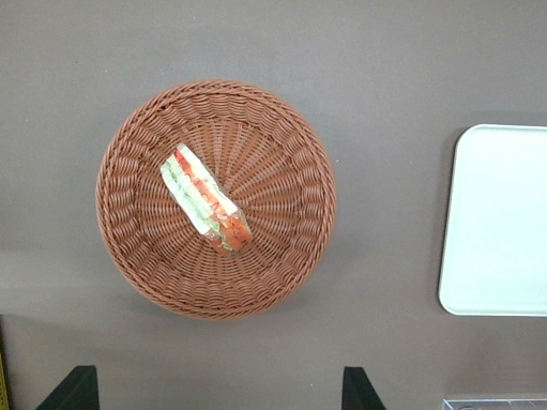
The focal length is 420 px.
As seen in the photo, which lies farther from the camera: the sandwich or the basket? Answer: The basket
Confirm or deny: the basket is wider than 400 mm. True or false? Answer: False
Is the sandwich more than 60 mm wide, edge to edge? True or false? Answer: False
What's the overall length of the sandwich? I need it in millimetres. Answer: Approximately 142 mm
Give an estimate of the distance between the sandwich at (x=204, y=198) and the basket at (x=283, y=256). I need it in millimetres. Answer: Approximately 157 mm
